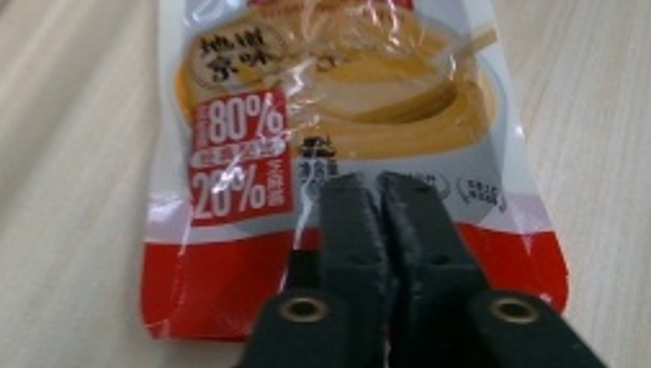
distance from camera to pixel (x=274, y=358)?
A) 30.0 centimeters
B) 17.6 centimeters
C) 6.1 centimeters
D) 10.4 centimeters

C)

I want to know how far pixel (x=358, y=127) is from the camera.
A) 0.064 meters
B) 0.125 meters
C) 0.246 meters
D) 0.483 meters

B)

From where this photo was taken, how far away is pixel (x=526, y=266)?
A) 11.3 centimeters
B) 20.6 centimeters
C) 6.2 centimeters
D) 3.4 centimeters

A)

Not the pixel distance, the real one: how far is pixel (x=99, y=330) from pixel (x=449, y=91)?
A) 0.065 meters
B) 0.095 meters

B)

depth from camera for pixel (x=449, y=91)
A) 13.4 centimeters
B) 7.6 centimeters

A)

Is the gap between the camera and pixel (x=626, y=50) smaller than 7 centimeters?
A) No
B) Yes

A)

